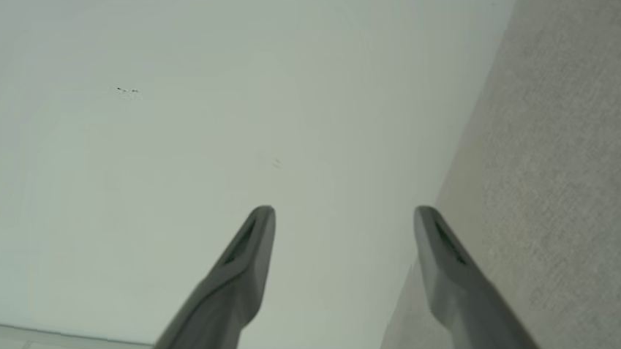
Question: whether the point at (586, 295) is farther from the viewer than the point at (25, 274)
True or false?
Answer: False.

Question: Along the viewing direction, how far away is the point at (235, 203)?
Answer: About 73.6 centimeters.

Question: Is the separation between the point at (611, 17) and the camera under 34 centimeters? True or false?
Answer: True.

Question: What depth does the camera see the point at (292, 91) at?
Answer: About 59.6 centimeters.

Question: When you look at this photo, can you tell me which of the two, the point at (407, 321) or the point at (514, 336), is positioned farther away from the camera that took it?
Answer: The point at (407, 321).

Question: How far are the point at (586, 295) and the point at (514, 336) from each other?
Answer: About 15.6 centimeters.

